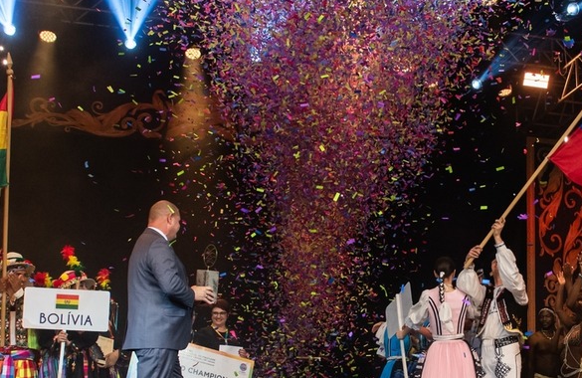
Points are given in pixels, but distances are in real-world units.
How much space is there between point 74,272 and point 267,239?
3420 mm

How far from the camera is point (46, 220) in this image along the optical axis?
11.4 meters

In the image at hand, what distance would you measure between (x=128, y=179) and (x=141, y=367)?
5.51 m

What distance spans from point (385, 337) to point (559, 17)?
14.7ft

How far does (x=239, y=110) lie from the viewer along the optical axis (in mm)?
11509

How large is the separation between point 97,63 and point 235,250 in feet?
8.94

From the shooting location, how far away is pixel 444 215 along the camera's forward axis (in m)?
11.9

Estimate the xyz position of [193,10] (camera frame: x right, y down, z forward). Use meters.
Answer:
(-1.08, -1.99, 11.00)

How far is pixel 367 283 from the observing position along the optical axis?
11296 mm

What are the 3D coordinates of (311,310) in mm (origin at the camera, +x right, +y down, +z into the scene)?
(239, 1384, 11197)

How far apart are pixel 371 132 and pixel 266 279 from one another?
81.1 inches

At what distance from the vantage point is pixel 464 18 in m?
10.9

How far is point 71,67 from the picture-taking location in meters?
11.6

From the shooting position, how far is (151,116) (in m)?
11.6

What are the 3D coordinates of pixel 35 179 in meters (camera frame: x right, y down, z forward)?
(-2.92, -0.11, 11.40)

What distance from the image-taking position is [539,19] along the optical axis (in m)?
11.4

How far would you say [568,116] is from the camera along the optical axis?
12.3 meters

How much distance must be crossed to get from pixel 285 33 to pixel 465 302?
4.16 meters
